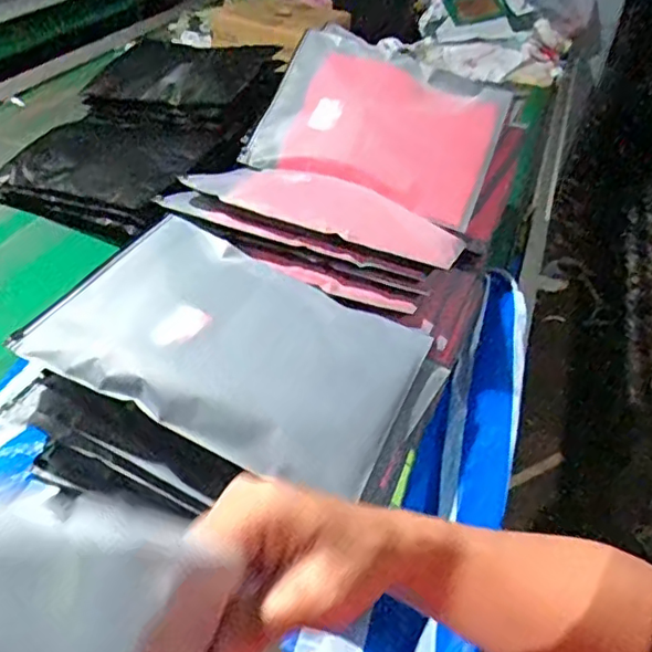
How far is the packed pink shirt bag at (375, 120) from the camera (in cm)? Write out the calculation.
Edges: (240, 156), (488, 234)
True span ≈ 38.9 cm
Apparent span = √((488 − 240)² + (234 − 156)²) = 260 px
Focal length ≈ 630 px
Distance = focal length × true span ÷ apparent span = 630 × 38.9 ÷ 260 = 94.3 cm
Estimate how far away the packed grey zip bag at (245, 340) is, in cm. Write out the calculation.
Edges: (34, 320), (369, 477)
True span ≈ 37.2 cm
Apparent span = √((369 − 34)² + (477 − 320)²) = 370 px
Distance = focal length × true span ÷ apparent span = 630 × 37.2 ÷ 370 = 63.3 cm
